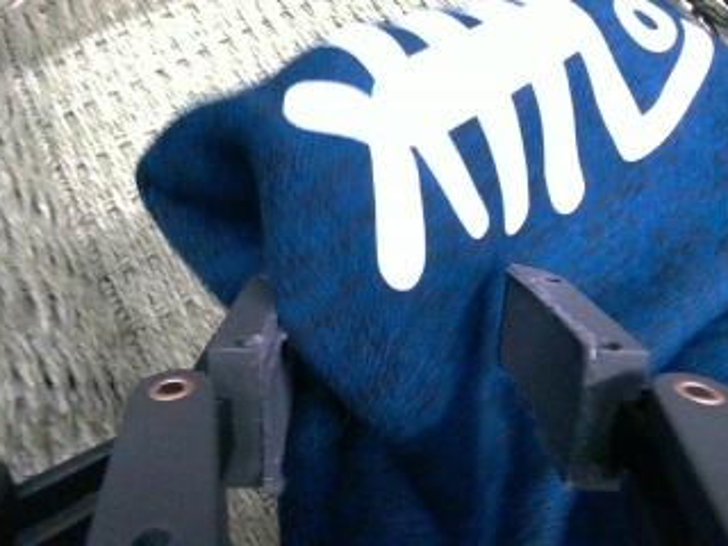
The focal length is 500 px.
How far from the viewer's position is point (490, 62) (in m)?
0.120

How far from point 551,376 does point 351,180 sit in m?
0.049

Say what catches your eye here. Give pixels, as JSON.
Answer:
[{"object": "blue knit garment", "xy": [583, 283]}]

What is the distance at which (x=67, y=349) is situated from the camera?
0.136 meters

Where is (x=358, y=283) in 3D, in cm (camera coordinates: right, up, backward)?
(-0.1, -0.2, -9.1)

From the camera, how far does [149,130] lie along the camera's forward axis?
20.9cm

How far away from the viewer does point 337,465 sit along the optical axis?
0.095 meters

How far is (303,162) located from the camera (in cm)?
9.2

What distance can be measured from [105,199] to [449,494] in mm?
177

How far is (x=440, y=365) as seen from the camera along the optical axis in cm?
9.5

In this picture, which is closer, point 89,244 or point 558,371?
point 558,371

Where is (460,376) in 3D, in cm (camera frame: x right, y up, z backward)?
(1.9, -2.1, -9.8)

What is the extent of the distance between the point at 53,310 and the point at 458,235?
0.118 meters

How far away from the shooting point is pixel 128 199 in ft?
0.656

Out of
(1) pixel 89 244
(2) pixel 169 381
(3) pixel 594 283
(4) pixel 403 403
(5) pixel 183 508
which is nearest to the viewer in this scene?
(5) pixel 183 508

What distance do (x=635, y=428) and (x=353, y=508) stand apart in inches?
2.12

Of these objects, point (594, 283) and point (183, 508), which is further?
point (594, 283)

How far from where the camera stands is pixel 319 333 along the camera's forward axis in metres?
0.089
